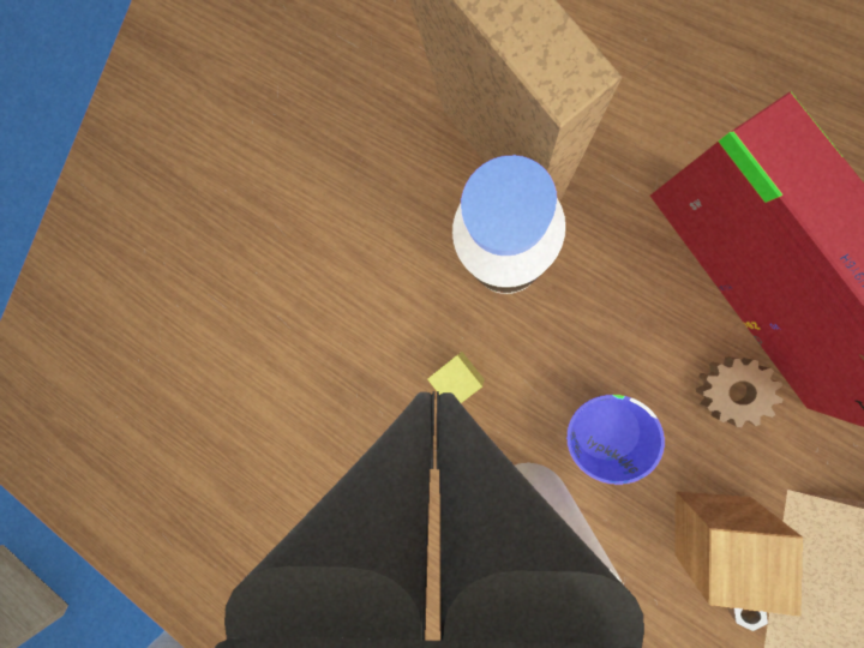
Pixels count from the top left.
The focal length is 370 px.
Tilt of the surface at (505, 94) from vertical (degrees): 0 deg
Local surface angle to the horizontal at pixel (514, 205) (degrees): 0 deg
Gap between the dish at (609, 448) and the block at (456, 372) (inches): 2 inches
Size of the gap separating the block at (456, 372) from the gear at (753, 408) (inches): 5 inches
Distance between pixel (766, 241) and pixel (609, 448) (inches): 5 inches
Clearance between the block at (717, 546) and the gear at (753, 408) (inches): 2 inches
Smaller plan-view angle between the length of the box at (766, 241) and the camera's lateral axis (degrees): 56 deg
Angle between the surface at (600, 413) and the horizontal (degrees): 0 deg
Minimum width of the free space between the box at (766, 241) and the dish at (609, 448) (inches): 3 inches
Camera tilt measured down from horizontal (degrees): 78 deg
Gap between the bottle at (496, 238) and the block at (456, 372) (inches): 2 inches
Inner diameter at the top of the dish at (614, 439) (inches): 2 inches
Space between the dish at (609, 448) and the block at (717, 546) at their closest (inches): 1 inch
